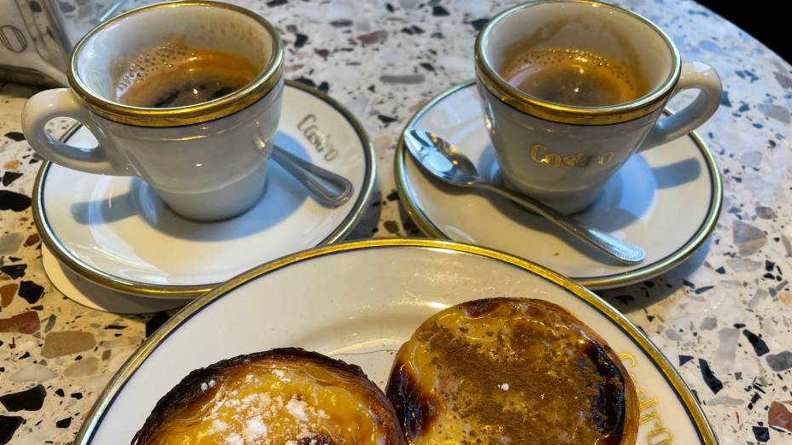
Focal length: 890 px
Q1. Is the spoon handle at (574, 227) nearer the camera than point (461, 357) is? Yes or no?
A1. no

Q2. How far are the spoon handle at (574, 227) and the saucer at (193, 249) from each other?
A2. 5.2 inches

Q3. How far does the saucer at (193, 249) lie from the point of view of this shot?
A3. 12.1 inches

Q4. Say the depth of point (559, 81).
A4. 13.1 inches

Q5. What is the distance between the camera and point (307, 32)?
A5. 16.3 inches

